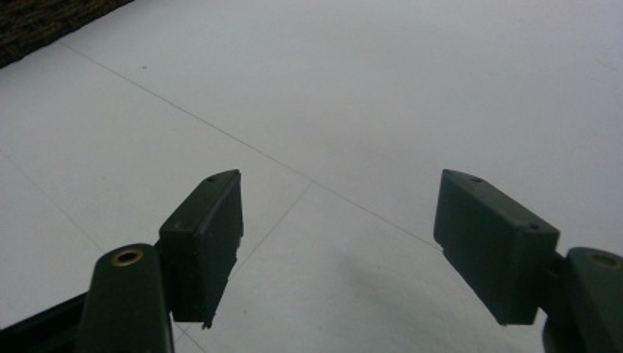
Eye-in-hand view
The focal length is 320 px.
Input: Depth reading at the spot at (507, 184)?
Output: 16.2 centimeters.
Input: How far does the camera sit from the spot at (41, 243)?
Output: 16.5 centimeters.
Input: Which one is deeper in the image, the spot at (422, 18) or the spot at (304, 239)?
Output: The spot at (422, 18).
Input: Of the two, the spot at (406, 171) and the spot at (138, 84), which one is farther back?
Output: The spot at (138, 84).
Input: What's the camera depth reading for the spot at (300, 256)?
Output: 14.9 centimeters.
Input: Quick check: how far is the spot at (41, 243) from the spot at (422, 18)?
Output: 29.9 centimeters.
